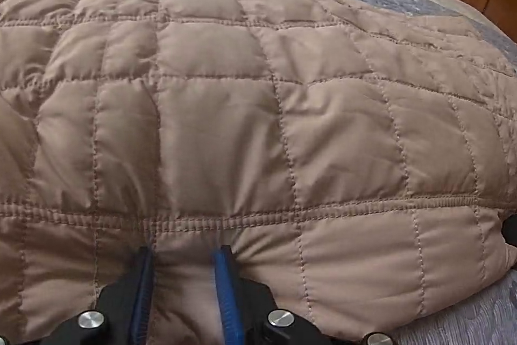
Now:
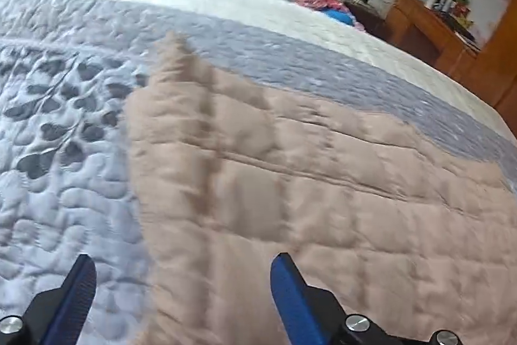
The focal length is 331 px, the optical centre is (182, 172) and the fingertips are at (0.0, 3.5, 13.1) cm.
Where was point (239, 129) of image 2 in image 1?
[22, 1]
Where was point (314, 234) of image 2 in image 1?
[70, 69]
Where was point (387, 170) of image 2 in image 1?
[244, 4]
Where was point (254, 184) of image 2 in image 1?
[10, 38]
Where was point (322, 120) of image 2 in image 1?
out of view
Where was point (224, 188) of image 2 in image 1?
out of view
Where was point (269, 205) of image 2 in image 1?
[19, 54]
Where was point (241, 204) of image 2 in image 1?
out of view
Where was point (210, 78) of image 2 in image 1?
out of view
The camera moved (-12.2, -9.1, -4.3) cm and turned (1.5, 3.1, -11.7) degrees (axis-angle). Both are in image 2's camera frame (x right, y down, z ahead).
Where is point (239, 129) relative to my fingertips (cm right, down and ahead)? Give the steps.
Same point in image 1: (22, 1)
Lens distortion: too large to triangulate
Depth by eye: about 21.5 cm
Right of the camera = (x - centre x) * depth / focal length = (239 - 182) * 21.5 / 331 = 3.7 cm
Down from the camera = (y - centre y) * depth / focal length = (129 - 172) * 21.5 / 331 = -2.8 cm
Offset = (right, down, depth) - fingertips = (3.7, -2.8, 21.5) - (0.0, 3.5, 13.1) = (3.7, -6.3, 8.4) cm
Between the fingers? no
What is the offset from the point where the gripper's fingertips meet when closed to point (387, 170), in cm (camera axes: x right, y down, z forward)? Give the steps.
Same point in image 1: (244, 4)
Lens distortion: too large to triangulate
Depth by eye: about 23.9 cm
Right of the camera: about 17.2 cm
Down from the camera: about -0.2 cm
Offset = (right, down, depth) - fingertips = (17.2, -0.2, 23.9) - (0.0, 3.5, 13.1) = (17.2, -3.7, 10.8) cm
Between the fingers? no
